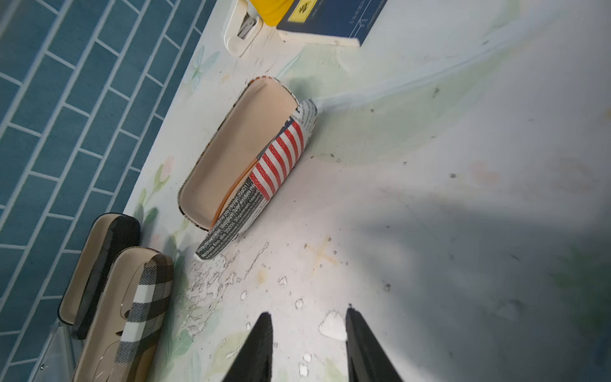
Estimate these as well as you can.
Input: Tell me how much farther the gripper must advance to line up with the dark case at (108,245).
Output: 17.0 cm
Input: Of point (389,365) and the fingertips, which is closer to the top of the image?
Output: the fingertips
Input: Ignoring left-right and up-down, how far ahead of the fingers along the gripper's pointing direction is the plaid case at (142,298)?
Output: 8.7 cm
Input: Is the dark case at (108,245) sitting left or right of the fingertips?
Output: left
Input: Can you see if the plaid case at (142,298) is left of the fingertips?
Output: yes
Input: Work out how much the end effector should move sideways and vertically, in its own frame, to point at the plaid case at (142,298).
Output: left 16.7 cm, then down 9.6 cm
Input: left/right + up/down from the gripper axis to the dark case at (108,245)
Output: left 27.3 cm, then down 10.1 cm
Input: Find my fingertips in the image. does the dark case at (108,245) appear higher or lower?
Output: higher
